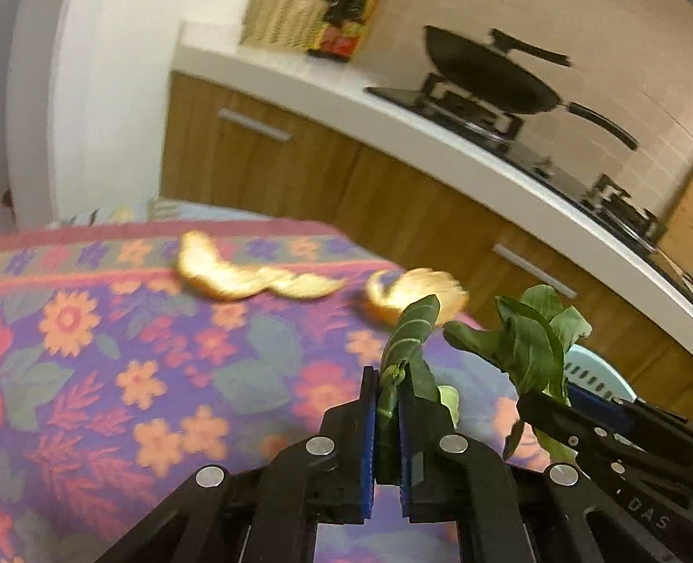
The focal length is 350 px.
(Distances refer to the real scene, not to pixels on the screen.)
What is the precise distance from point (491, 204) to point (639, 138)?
0.745 m

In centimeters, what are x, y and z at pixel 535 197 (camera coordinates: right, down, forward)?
(23.4, -10.8, 38.7)

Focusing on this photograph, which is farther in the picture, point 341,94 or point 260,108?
point 260,108

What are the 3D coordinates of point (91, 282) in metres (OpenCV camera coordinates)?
(-0.194, -0.001, 0.216)

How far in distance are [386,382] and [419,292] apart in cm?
18.4

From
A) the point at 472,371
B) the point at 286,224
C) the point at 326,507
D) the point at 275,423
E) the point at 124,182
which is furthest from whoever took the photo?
the point at 124,182

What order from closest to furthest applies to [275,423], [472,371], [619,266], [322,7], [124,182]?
[275,423]
[472,371]
[619,266]
[124,182]
[322,7]

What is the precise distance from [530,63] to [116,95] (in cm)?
95.7

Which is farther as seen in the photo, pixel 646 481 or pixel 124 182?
pixel 124 182

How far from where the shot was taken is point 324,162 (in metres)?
0.495

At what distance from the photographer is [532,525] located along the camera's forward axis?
0.175 ft

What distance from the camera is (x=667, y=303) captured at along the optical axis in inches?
13.97

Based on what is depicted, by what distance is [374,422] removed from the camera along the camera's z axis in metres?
0.087

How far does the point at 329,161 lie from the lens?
492 millimetres

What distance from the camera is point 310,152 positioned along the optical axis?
0.496m

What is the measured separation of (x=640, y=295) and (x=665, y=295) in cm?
4.4

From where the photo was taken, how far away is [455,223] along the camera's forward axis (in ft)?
1.523

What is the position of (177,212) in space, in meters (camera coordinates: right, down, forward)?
(-0.162, -0.065, 0.303)

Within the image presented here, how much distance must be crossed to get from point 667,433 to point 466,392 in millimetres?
157

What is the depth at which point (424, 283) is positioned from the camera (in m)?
0.292

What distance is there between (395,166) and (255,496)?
0.450 m

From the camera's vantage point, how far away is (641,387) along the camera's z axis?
17.68 inches

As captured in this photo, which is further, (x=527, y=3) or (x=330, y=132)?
(x=527, y=3)
